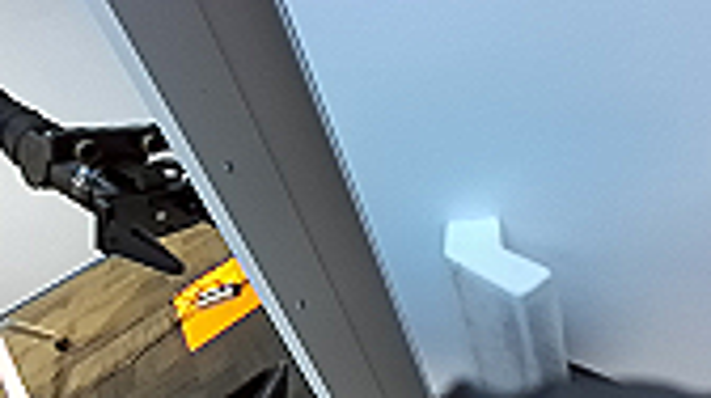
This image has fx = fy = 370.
How far off is point x=171, y=213 from whoever took this picture? Report lengths in centimeters.
Answer:
Roughly 34.3 cm
What is the distance between the camera and point x=90, y=154? Report lengths in centimeters.
Answer:
Roughly 32.8 cm
So how far away from us is point x=99, y=137 in this picture? Report lengths in centimeters.
Answer:
Roughly 32.4 cm
i need the depth for point x=167, y=378
Report lengths in centimeters.
Answer:
Roughly 160.1 cm
How far are point x=167, y=378 and point x=90, y=154 from each other? Report lengths in centimeters.
Answer:
Roughly 160.6 cm
In the actual world, point x=171, y=213 is how far from point x=99, y=137? Report lengths in centimeters.
Answer:
Roughly 8.9 cm
